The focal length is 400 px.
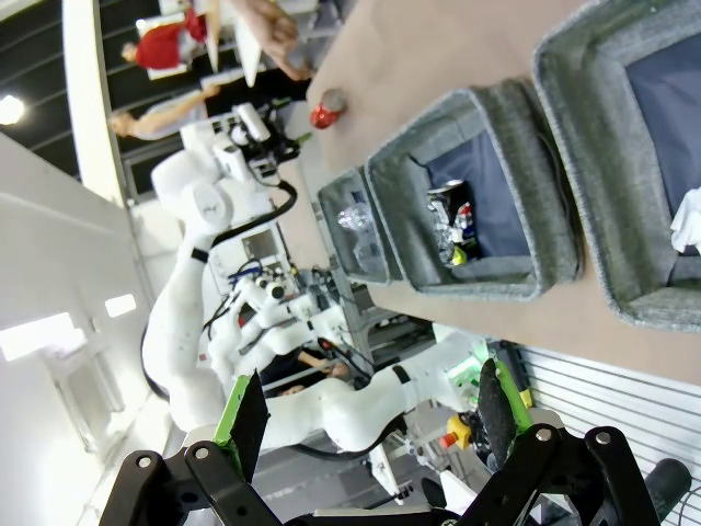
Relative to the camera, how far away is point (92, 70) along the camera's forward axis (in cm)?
412.6

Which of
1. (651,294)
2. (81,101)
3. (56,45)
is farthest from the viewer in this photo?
(81,101)

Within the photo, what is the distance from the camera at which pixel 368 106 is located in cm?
71.0

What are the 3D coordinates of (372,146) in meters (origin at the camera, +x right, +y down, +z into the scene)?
(0.048, -0.248, 0.758)

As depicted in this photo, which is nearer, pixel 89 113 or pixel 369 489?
pixel 369 489

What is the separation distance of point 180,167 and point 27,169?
299.2 centimetres

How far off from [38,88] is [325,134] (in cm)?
529.5

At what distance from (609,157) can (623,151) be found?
0.017 m

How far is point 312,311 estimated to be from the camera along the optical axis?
224.1 cm

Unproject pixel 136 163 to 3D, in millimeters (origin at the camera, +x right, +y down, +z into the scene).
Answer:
(-3267, -1689, 5445)

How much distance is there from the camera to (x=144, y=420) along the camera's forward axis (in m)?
3.336

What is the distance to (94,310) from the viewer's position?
323.8 centimetres

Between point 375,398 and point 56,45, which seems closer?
point 375,398

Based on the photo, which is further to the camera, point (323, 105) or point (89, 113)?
point (89, 113)

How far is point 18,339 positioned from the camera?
69.80 inches

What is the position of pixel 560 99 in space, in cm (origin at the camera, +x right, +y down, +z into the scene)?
(15.8, -13.0, 25.0)

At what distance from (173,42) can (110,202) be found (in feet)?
10.139

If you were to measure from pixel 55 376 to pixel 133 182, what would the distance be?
165.54 inches

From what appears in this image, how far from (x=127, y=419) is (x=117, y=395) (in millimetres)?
238

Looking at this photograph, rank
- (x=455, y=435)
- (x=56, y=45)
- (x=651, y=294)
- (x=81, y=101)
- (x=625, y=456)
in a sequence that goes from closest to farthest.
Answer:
(x=625, y=456), (x=651, y=294), (x=455, y=435), (x=56, y=45), (x=81, y=101)

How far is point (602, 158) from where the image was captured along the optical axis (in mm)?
264

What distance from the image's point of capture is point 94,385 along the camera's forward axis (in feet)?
8.677

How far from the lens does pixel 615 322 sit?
13.71 inches
